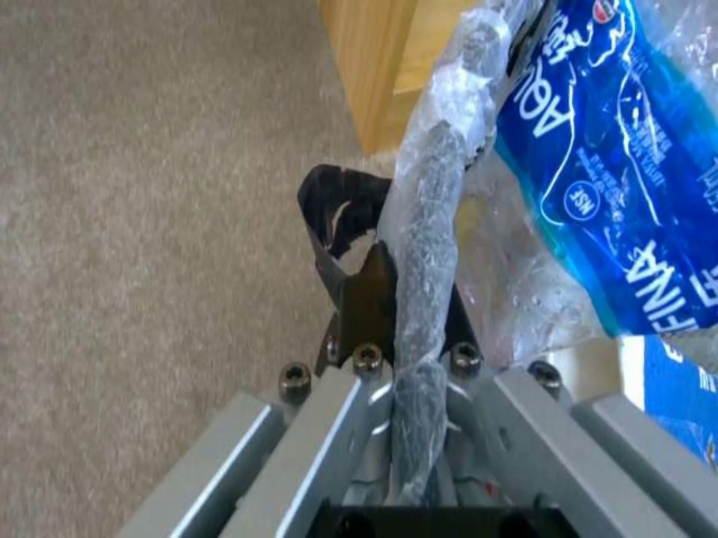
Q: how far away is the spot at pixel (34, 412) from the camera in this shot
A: It's 13.9 inches away.
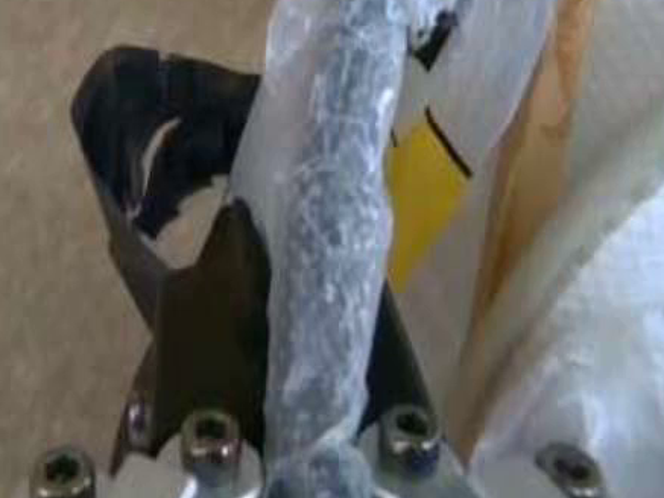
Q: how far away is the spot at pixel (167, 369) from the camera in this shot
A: It's 4.2 inches away.
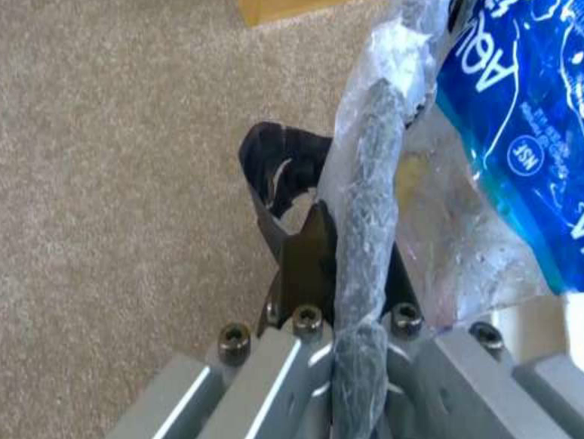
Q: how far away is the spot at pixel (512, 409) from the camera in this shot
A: It's 2.7 inches away.
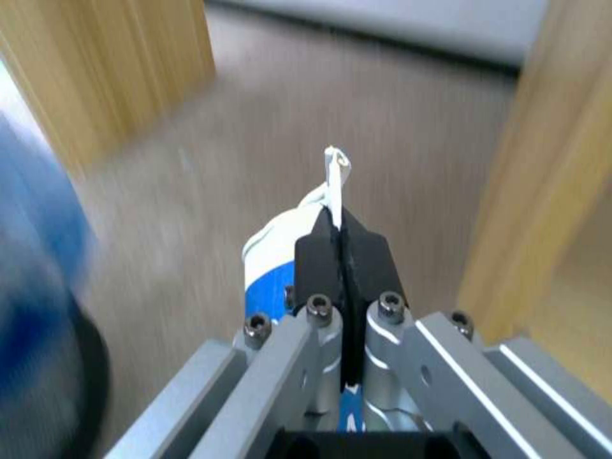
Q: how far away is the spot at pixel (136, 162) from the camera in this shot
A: It's 25.4 inches away.
